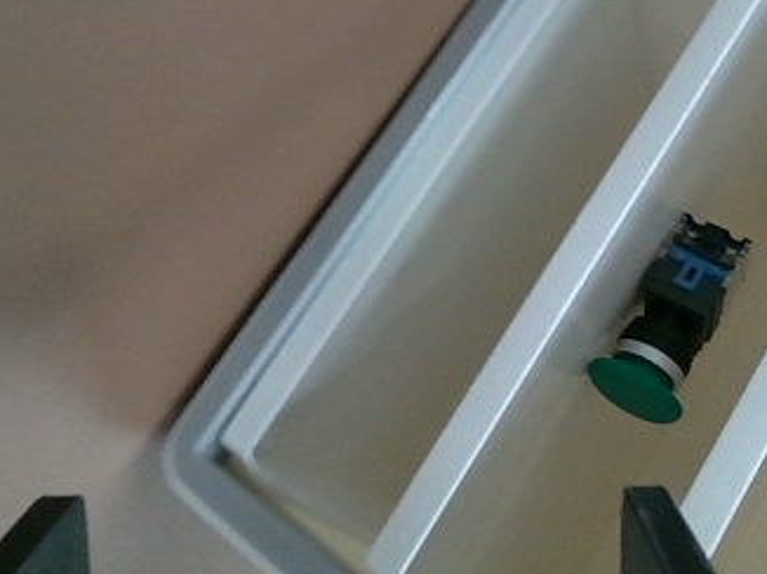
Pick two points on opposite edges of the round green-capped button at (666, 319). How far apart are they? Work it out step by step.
Physical span ≈ 8.2 cm
Endpoints: (625, 409), (712, 222)
Span in pixels = √((712 − 625)² + (409 − 222)²) = 206 px
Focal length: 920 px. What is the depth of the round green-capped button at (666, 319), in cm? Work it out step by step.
Depth = focal length × physical span / span in pixels = 920 × 8.2 / 206 = 36.6 cm
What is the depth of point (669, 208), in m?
0.34
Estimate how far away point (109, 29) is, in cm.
21.4
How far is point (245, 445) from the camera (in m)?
0.29
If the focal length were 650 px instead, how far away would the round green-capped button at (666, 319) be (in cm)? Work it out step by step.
Depth = focal length × physical span / span in pixels = 650 × 8.2 / 206 = 25.9 cm
